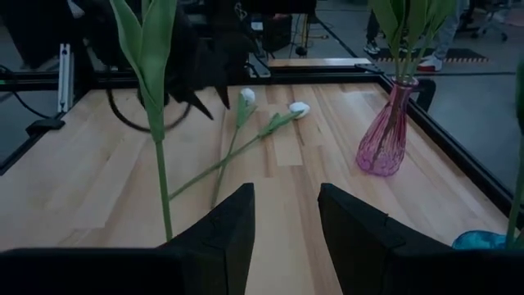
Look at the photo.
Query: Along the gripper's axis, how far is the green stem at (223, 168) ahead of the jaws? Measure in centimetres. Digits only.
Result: 28.7
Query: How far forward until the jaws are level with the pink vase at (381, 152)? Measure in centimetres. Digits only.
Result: 27.1
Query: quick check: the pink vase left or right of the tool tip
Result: right
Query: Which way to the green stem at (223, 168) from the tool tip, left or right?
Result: left
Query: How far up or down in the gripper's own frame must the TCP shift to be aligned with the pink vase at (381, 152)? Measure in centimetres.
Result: down: 8.7
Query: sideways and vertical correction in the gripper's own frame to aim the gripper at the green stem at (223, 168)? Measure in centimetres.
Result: left: 7.7, then down: 12.1
